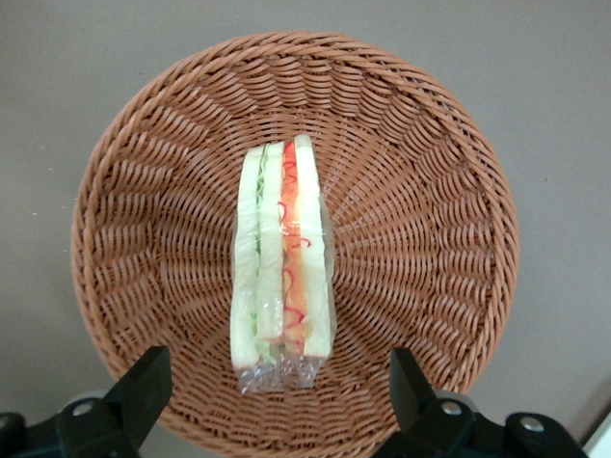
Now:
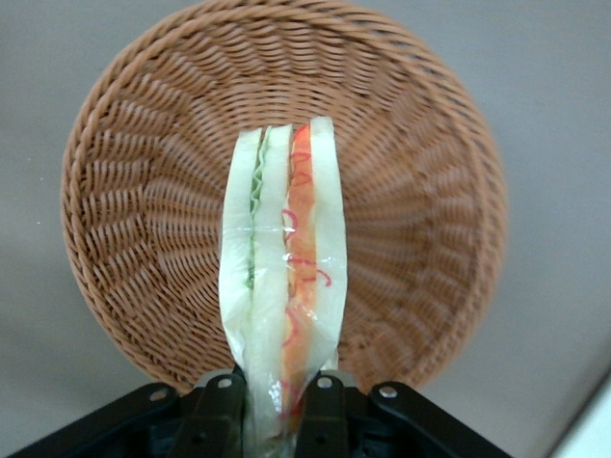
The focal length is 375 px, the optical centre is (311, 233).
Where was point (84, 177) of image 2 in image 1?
[109, 175]
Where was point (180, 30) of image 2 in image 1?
[243, 53]
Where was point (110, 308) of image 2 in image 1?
[103, 314]
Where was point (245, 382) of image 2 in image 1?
on the gripper
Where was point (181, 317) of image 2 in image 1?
[172, 335]
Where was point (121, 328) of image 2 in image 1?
[111, 338]
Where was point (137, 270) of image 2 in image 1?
[137, 278]
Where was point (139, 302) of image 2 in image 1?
[133, 312]
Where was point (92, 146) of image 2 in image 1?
[126, 145]
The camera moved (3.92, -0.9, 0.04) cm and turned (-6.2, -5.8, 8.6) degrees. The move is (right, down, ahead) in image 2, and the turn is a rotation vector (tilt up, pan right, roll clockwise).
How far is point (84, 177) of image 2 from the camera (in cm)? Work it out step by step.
In image 1: (109, 175)
Lens distortion: small
Corrected for the turn = (109, 175) rotated by (6.2, 5.8, -8.6) degrees = (143, 164)
Shift in x = 143 − 84 = 59 px
Pixels from centre = 143 − 311 = -168 px
Depth = (focal length × move right − pixels from centre × move ahead) ÷ shift = (375 × 3.92 − (-168) × 0.04) ÷ 59 = (1470 − (-6.72)) ÷ 59 = 1476.72 ÷ 59 = 25.0 cm
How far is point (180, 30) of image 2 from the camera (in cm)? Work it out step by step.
In image 1: (243, 53)
Lens distortion: small
Corrected for the turn = (243, 53) rotated by (6.2, 5.8, -8.6) degrees = (249, 14)
Shift in x = 249 − 180 = 69 px
Pixels from centre = 249 − 311 = -62 px
Depth = (focal length × move right − pixels from centre × move ahead) ÷ shift = (375 × 3.92 − (-62) × 0.04) ÷ 69 = (1470 − (-2.48)) ÷ 69 = 1472.48 ÷ 69 = 21.3 cm
